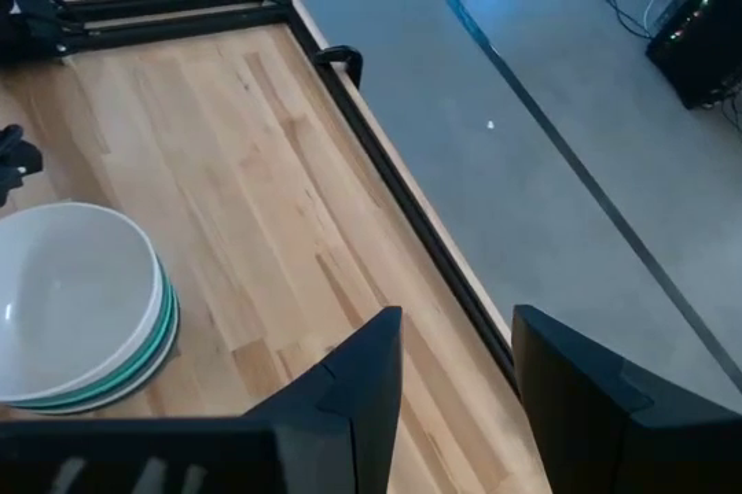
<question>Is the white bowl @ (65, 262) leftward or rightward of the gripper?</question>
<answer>left</answer>
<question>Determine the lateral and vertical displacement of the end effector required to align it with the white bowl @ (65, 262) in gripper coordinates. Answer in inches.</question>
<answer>left: 11.9, then down: 3.3</answer>
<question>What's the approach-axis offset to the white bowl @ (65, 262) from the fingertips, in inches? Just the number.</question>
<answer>9.5</answer>
